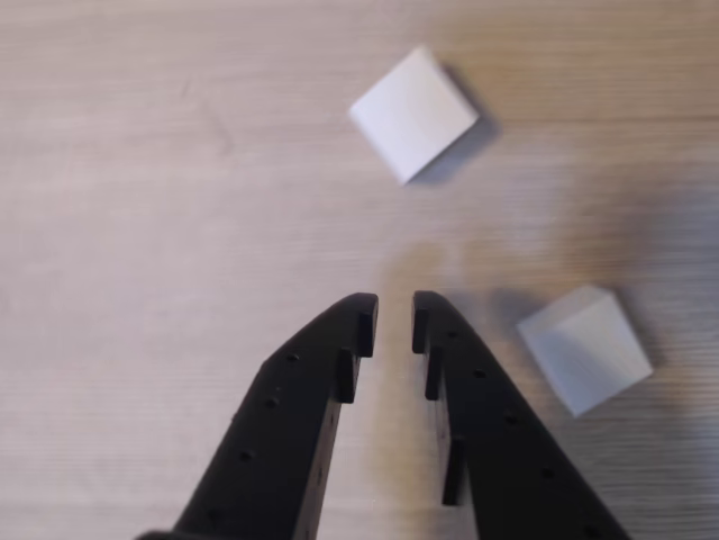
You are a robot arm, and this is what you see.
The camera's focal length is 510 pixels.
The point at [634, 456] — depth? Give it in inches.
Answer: Depth: 5.7 inches.
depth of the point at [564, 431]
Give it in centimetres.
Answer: It's about 15.3 centimetres away.
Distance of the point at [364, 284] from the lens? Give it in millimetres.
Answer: The camera is 170 millimetres from the point at [364, 284].
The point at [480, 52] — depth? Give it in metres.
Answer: About 0.160 metres from the camera.
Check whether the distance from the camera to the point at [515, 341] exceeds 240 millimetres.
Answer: no
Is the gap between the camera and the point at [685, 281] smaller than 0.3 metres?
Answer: yes
